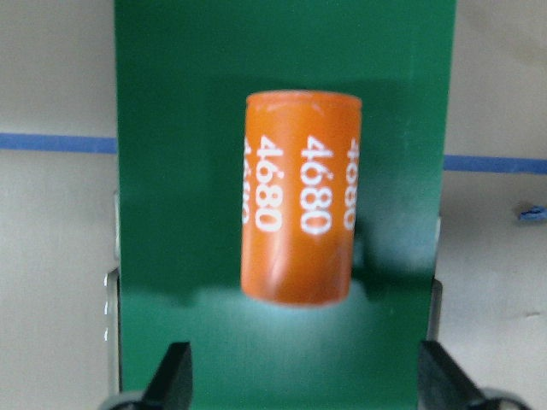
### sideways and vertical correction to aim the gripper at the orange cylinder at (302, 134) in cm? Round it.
Left by 0 cm; up by 9 cm

